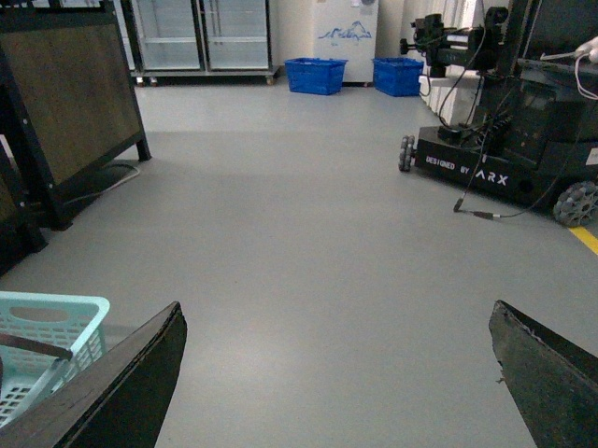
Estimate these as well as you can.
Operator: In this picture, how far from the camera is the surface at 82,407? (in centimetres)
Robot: 6.4 centimetres.
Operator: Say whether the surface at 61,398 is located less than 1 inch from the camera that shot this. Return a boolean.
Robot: False
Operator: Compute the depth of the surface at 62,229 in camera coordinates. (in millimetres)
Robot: 1281 millimetres.
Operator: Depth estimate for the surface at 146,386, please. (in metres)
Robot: 0.080 metres.
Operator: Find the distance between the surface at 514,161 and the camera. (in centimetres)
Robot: 129.7 centimetres.
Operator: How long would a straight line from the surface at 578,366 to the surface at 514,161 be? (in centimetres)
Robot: 143.4 centimetres.
